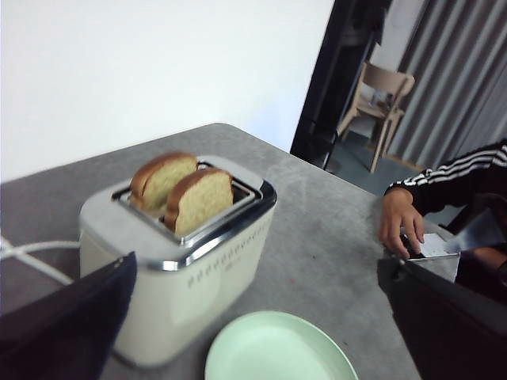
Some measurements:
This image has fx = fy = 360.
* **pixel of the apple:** No apple in this image.
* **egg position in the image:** Can't see any egg.
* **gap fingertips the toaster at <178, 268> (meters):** 0.253
